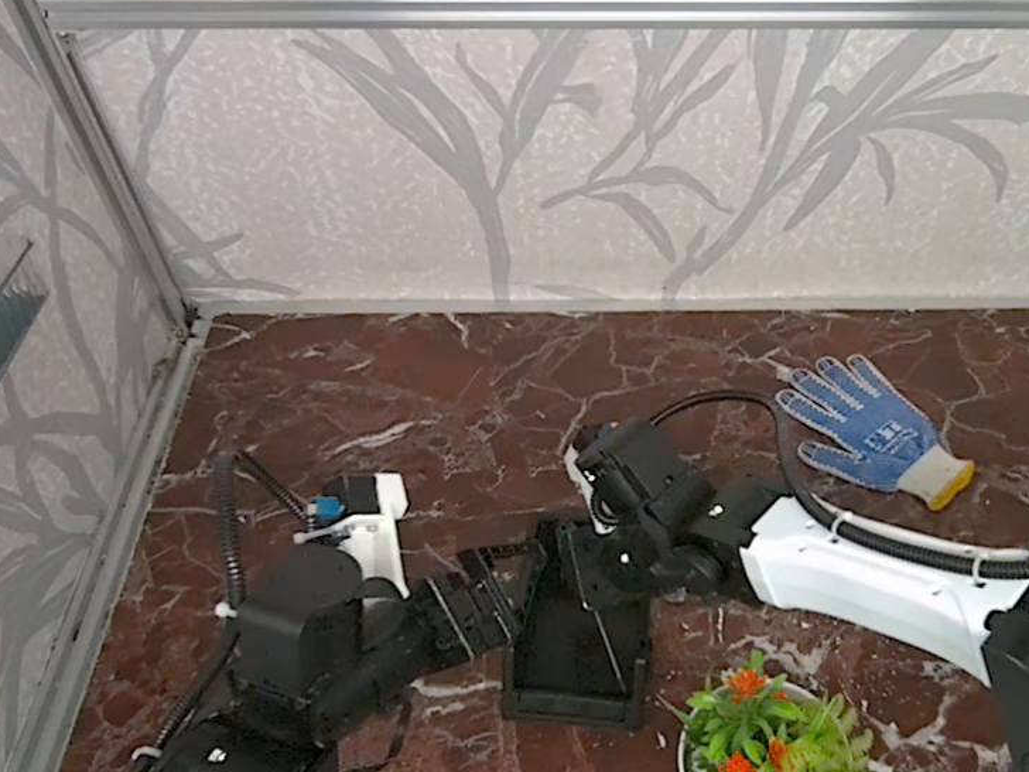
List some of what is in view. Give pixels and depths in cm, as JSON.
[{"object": "black plastic bin", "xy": [577, 656], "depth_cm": 96.7}, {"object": "blue dotted work glove", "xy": [885, 443], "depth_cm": 110.8}]
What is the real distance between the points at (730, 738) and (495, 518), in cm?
40.0
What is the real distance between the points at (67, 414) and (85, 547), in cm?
14.0
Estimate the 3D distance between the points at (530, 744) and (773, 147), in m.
0.658
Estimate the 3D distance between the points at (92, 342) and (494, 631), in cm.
67.3
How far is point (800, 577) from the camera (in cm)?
63.9
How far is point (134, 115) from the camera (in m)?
1.067
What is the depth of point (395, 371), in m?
1.185
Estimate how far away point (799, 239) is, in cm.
121.4
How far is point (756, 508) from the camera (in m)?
0.679
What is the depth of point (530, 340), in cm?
121.5
